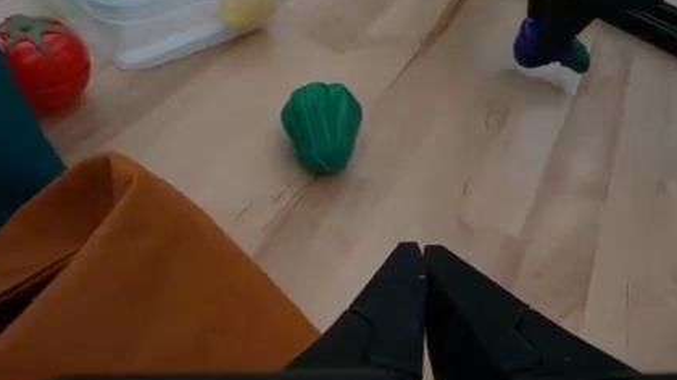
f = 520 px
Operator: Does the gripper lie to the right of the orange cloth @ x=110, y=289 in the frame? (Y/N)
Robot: Y
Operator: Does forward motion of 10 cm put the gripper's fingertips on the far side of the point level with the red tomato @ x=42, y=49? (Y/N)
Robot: N
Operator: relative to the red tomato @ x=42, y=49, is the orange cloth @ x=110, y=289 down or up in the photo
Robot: Down
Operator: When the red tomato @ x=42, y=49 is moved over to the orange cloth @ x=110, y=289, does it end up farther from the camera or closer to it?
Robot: Closer
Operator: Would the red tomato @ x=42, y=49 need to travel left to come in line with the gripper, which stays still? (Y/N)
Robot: N
